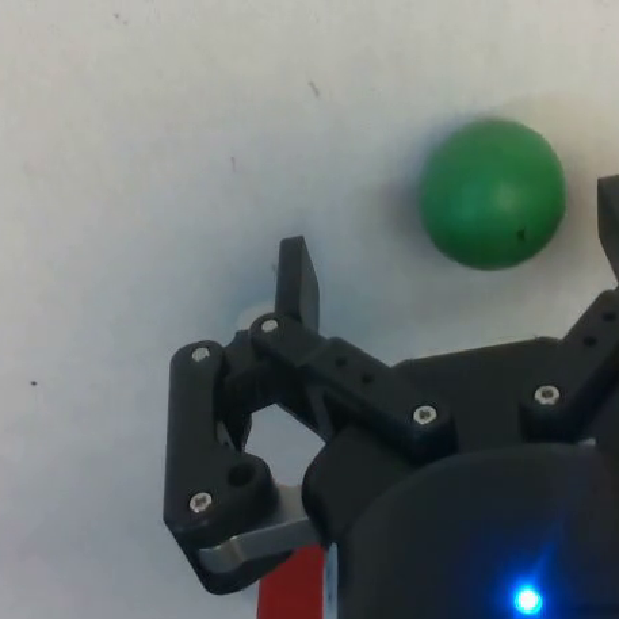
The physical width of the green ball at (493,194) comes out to 4.2 centimetres.
